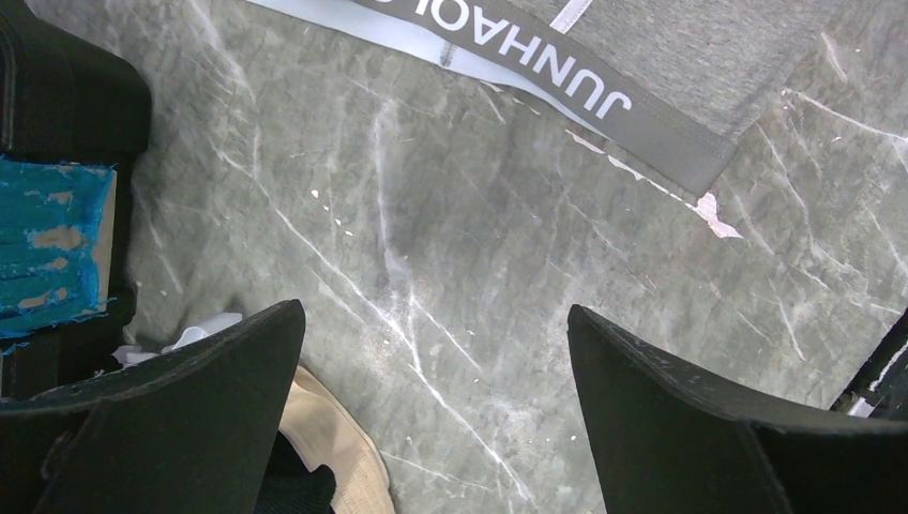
- the waistband at [557, 75] left/right of gripper: right
- the waistband at [557, 75] distance along gripper axis (centimetres): 15
